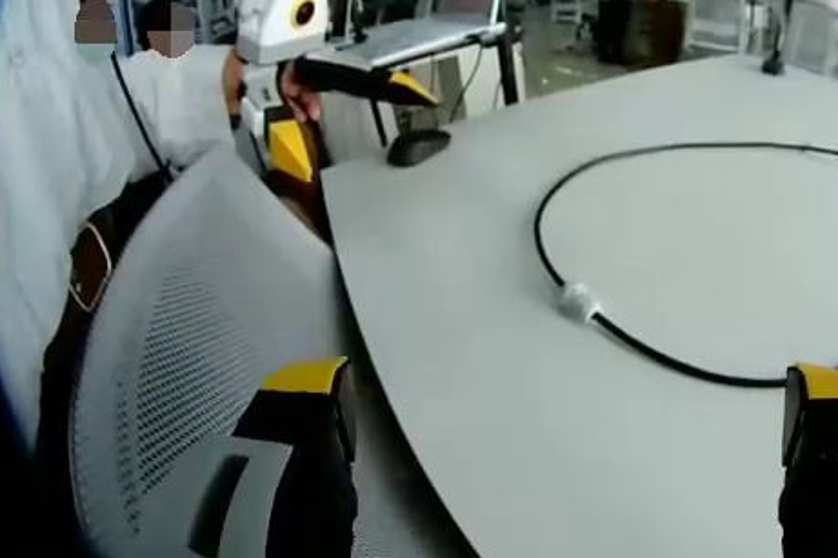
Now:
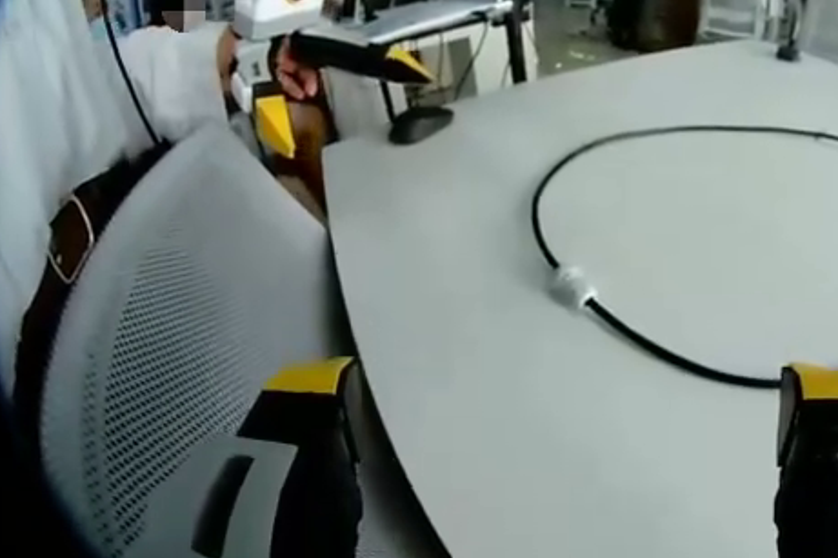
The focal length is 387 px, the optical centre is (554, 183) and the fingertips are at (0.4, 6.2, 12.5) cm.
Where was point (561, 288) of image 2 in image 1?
[568, 304]
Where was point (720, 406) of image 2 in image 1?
[724, 410]
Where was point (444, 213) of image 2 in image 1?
[448, 235]
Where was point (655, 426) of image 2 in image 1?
[664, 428]
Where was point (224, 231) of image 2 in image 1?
[238, 257]
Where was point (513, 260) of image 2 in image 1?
[518, 278]
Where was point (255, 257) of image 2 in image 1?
[269, 281]
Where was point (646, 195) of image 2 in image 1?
[642, 212]
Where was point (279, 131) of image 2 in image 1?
[295, 156]
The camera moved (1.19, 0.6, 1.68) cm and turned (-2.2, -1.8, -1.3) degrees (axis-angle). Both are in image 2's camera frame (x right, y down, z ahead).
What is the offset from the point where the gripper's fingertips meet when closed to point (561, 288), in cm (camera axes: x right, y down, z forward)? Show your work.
In image 1: (568, 304)
Lens distortion: too large to triangulate
Depth ≈ 26.0 cm
Right of the camera = (x − centre x) × depth / focal length = (561 − 554) × 26.0 / 387 = 0.5 cm
Down from the camera = (y − centre y) × depth / focal length = (288 − 183) × 26.0 / 387 = 7.1 cm
From the fingertips = (right, down, depth) − fingertips = (0.5, 7.1, 26.0) − (0.4, 6.2, 12.5) = (0.1, 0.9, 13.5) cm
Between the fingers? no
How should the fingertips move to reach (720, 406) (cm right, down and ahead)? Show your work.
In image 1: (724, 410)
Lens distortion: too large to triangulate
Depth ≈ 17.8 cm
Right of the camera ≈ 9.4 cm
Down from the camera ≈ 12.6 cm
From the fingertips = (right, down, depth) − fingertips = (9.4, 12.6, 17.8) − (0.4, 6.2, 12.5) = (9.0, 6.4, 5.3) cm
Between the fingers? no
